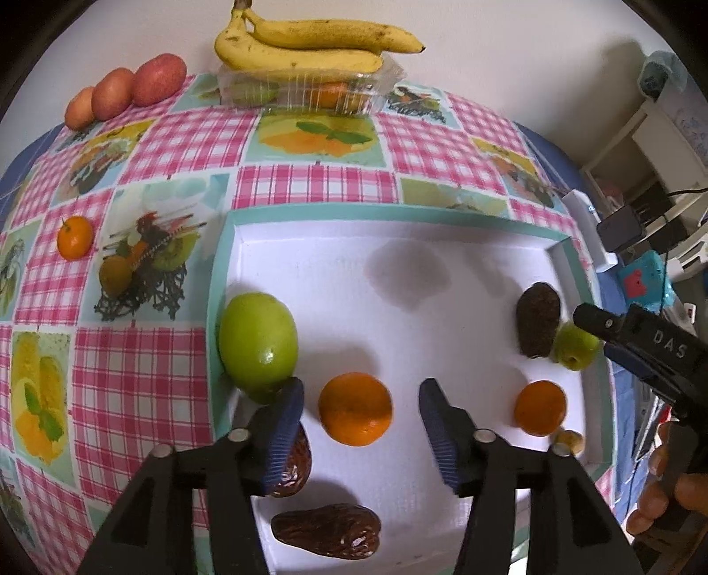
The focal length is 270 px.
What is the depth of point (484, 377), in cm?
16.2
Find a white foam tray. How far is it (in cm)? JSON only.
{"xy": [398, 266], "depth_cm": 17.3}
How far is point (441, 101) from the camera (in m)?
0.284
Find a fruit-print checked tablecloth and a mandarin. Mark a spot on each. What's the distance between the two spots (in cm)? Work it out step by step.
Fruit-print checked tablecloth: at (146, 363), depth ~ 12.3 cm
Mandarin: at (355, 408), depth ~ 10.9 cm
Offset across the image ~ 12.5 cm
Depth offset = 12.3 - 10.9 = 1.4 cm
Distance = sqrt(offset across the image**2 + depth offset**2) = sqrt(12.5**2 + 1.4**2) = 12.6 cm
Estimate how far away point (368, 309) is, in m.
0.160
